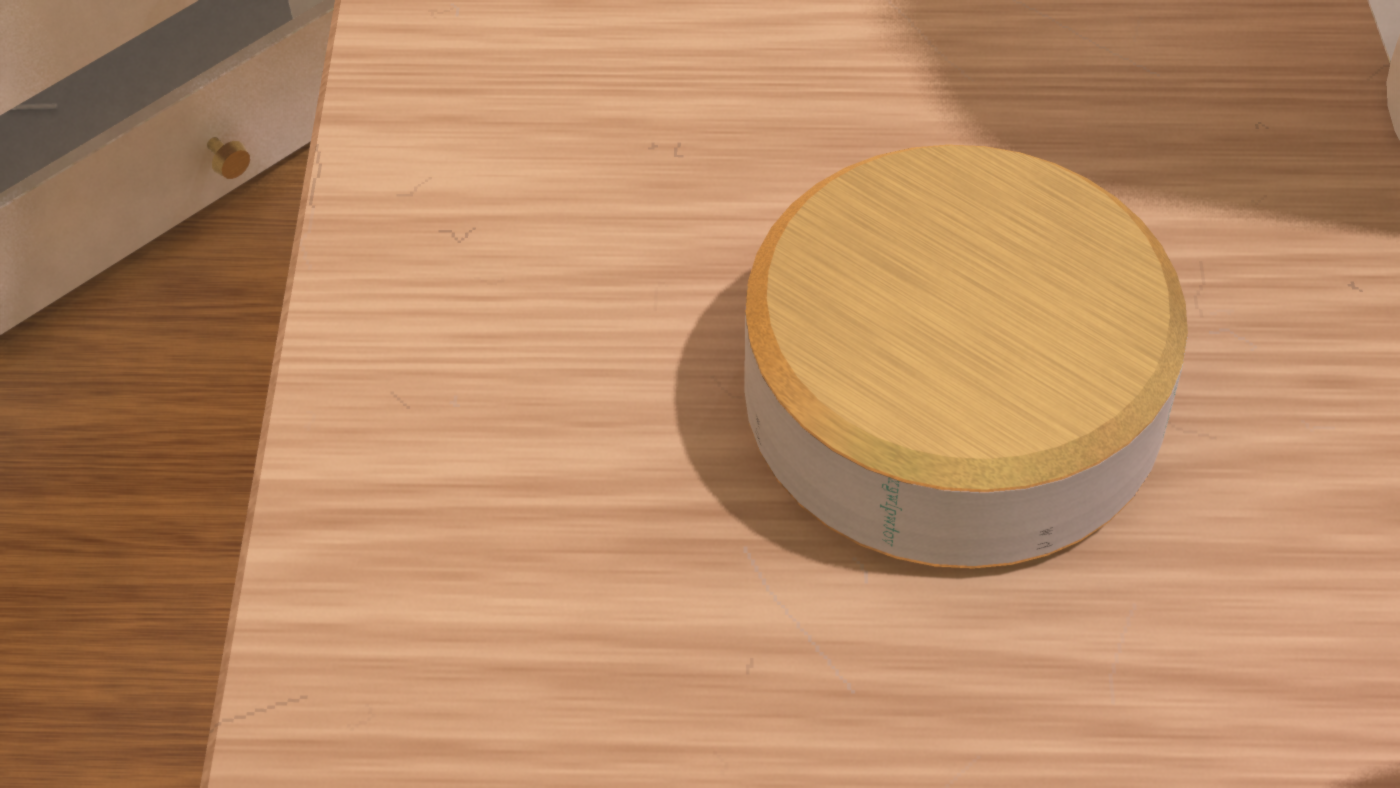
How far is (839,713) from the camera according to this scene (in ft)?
1.37

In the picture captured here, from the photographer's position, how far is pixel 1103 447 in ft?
1.35

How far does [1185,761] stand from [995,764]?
3.5cm

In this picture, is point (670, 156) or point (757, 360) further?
point (670, 156)

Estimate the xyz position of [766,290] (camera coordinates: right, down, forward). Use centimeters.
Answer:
(1.3, -2.0, 43.2)

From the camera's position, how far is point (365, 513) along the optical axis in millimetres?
445

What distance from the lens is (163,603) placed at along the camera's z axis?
56.48 inches

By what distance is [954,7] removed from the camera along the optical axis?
0.53 m

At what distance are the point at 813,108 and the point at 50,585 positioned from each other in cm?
105.2

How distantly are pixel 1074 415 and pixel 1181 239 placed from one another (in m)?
0.09

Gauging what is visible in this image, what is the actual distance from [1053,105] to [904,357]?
112 millimetres

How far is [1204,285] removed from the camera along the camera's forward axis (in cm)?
47.6

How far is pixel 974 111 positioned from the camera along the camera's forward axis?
0.51 meters

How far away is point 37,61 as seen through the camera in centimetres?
131.9

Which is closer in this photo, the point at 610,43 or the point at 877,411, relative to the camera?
the point at 877,411

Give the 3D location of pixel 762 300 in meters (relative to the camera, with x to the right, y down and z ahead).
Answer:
(0.012, -0.018, 0.432)

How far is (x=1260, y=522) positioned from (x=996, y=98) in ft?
0.40

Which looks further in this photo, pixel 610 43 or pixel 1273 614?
pixel 610 43

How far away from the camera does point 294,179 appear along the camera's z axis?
5.410 feet

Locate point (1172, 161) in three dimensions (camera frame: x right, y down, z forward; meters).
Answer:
(0.105, -0.051, 0.498)

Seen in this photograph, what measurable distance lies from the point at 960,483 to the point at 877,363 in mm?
29
